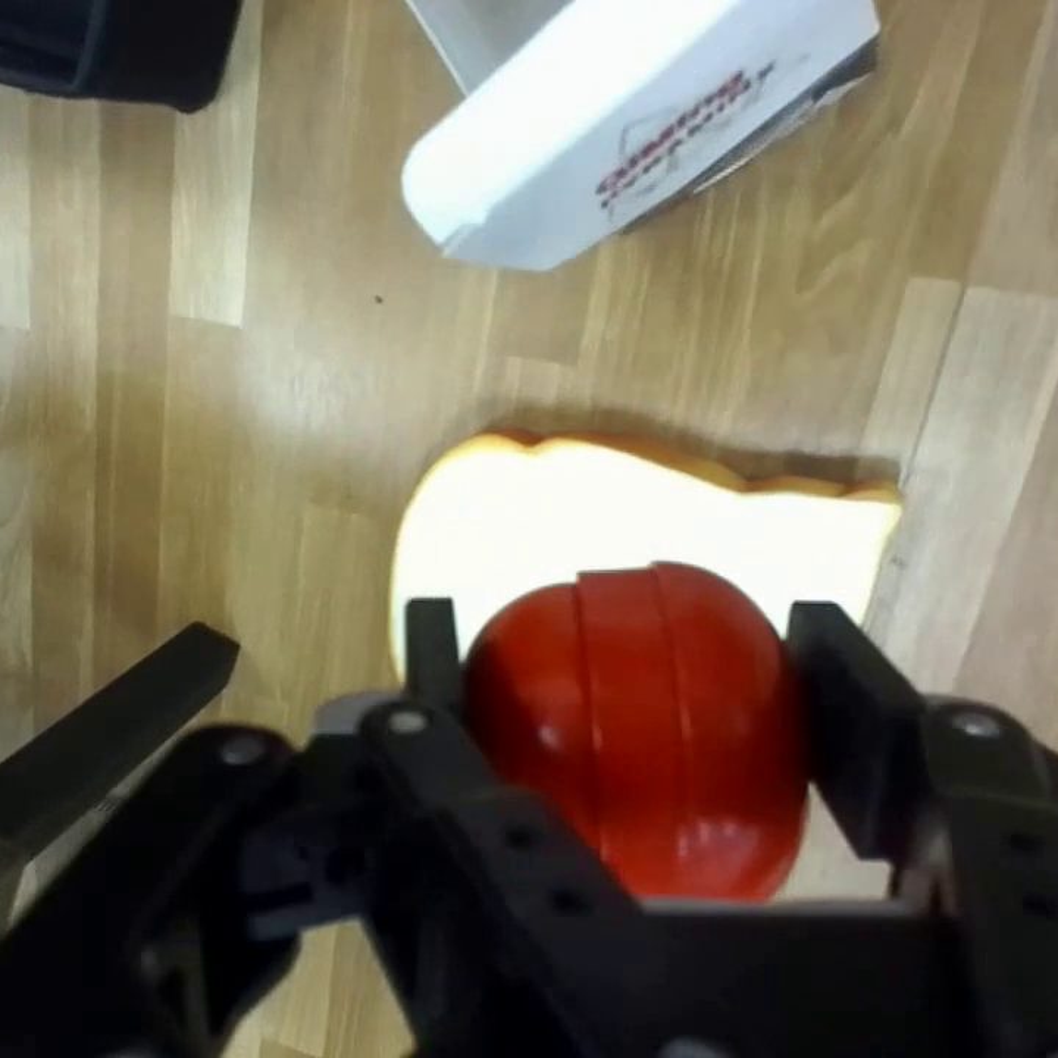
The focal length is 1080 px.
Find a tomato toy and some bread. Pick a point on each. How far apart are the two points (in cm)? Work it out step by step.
Tomato toy: pixel (641, 720), depth ≈ 13.9 cm
Bread: pixel (613, 513), depth ≈ 29.4 cm
Offset across the image ≈ 3.7 cm
Depth offset = 29.4 - 13.9 = 15.5 cm
Straight-line distance = √(offset across the image² + depth offset²) = √(3.7² + 15.5²) = 15.9 cm
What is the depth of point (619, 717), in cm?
14.0
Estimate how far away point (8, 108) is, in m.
0.340
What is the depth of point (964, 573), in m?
0.289
